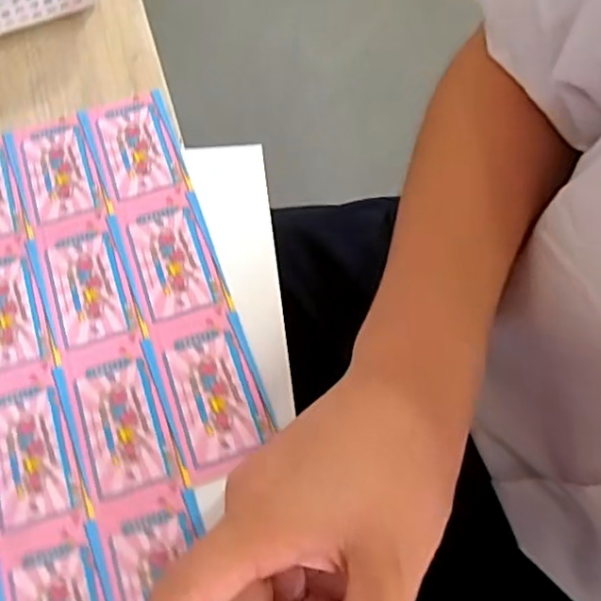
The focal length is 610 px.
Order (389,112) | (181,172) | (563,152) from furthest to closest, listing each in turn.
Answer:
1. (389,112)
2. (181,172)
3. (563,152)

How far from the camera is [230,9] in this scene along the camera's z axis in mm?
1312

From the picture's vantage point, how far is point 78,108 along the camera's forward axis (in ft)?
1.310

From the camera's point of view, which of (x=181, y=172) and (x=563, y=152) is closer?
(x=563, y=152)

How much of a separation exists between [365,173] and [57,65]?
976 mm

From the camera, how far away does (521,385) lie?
413 mm

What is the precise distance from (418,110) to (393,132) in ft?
0.230

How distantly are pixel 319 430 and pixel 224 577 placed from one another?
69 millimetres

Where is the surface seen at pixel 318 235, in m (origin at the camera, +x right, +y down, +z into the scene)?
(0.011, -0.059, 0.533)

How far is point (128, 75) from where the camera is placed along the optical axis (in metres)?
0.411

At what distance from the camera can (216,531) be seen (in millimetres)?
253

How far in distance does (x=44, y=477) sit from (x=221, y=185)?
0.206 metres

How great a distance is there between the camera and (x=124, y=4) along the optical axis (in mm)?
423

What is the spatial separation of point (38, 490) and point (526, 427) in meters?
0.287

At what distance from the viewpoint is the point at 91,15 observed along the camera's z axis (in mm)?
415

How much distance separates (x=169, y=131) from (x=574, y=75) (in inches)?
9.40

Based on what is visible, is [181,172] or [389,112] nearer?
[181,172]

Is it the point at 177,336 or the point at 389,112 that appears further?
the point at 389,112

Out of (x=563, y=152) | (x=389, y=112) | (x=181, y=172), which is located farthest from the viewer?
(x=389, y=112)

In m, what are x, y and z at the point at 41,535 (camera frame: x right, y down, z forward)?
(-0.142, 0.124, 0.334)

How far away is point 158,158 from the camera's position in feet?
1.306

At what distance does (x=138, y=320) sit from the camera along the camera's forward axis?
369 millimetres

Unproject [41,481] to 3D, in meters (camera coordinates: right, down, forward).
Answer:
(-0.146, 0.099, 0.340)
